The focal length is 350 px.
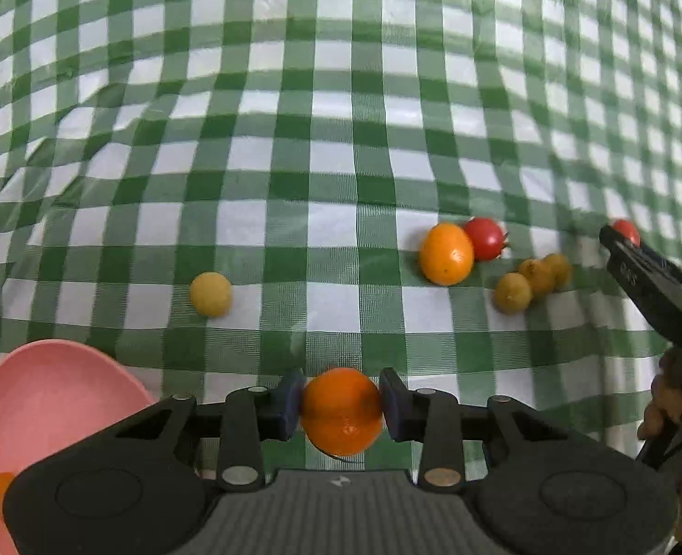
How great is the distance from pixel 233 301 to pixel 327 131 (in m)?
0.154

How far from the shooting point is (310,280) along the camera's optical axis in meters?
0.216

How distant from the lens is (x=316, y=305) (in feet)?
0.690

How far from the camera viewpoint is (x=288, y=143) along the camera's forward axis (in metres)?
0.251

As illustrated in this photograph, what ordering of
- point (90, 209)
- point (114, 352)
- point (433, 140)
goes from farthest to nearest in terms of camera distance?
point (433, 140) → point (90, 209) → point (114, 352)

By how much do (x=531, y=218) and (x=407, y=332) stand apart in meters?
0.157

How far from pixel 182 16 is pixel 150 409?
1.142 feet

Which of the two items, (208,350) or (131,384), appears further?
(208,350)

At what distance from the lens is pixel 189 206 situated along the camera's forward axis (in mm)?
222

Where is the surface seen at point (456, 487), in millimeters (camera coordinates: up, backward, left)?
(-39, -54, -22)

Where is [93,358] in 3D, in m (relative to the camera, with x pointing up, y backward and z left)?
(-0.044, -0.154, 0.140)

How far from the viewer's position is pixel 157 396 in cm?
17.4

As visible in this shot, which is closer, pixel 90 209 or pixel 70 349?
pixel 70 349

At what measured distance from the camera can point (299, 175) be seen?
0.242 meters

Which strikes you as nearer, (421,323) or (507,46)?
(421,323)

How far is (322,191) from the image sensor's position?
240 millimetres

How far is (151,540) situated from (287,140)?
26.2 centimetres

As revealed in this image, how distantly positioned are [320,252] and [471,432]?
0.518 feet

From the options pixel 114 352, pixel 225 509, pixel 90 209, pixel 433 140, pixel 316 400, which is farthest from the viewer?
pixel 433 140

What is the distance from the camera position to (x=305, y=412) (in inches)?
5.01

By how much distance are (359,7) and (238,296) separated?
0.950ft

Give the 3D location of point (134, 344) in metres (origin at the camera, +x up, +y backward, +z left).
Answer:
(-0.041, -0.186, 0.130)

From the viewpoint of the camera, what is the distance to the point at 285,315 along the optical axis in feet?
0.672
